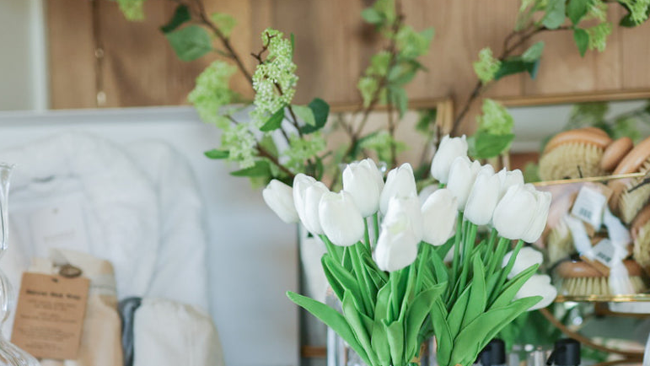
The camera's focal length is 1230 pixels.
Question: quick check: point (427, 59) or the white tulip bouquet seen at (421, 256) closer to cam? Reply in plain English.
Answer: The white tulip bouquet seen at (421, 256) sits closer.

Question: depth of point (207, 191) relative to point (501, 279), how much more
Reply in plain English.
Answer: Just about 1.0 feet.

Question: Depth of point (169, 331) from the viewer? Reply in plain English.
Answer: Roughly 4.0 feet.

